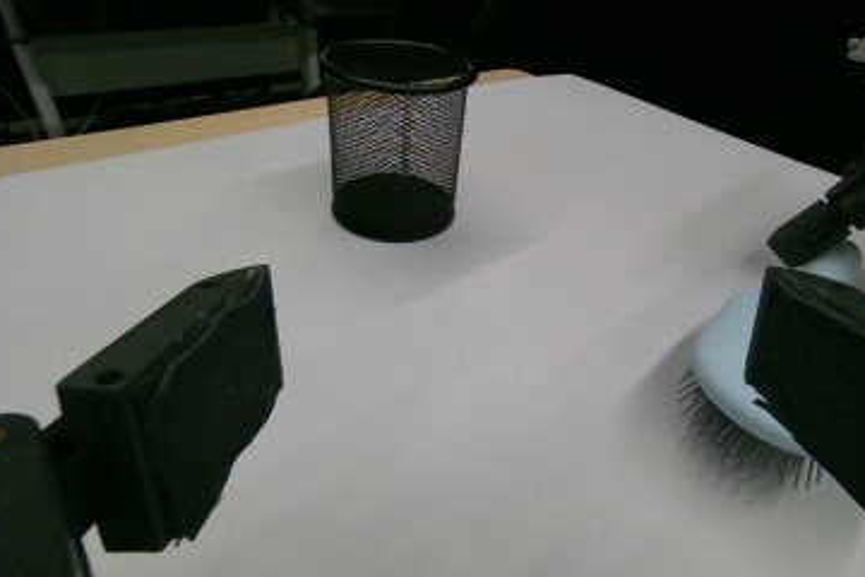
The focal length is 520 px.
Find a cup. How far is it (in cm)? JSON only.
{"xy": [419, 121], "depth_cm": 28.2}
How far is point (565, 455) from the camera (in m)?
0.22
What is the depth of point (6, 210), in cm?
30.4
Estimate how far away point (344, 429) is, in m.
0.22
